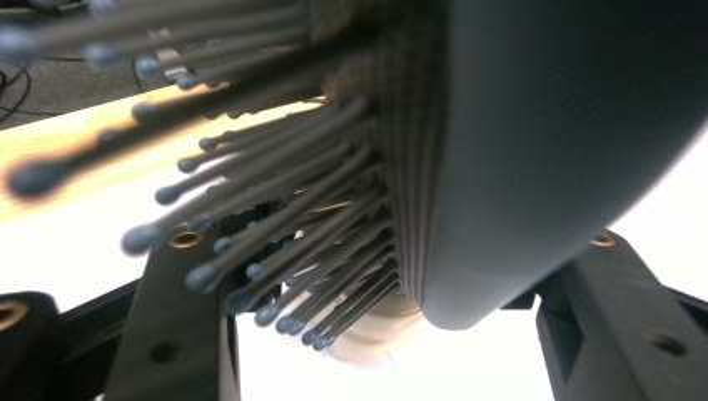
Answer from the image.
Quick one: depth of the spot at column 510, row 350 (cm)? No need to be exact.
Roughly 20cm from the viewpoint.
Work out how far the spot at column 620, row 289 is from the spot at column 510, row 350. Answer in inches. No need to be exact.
Approximately 6in.
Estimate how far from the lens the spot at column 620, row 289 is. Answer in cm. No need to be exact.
About 6cm from the camera.
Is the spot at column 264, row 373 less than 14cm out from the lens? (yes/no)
No.
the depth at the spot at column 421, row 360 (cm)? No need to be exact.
Roughly 20cm from the viewpoint.
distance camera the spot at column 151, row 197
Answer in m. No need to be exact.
About 0.23m from the camera.
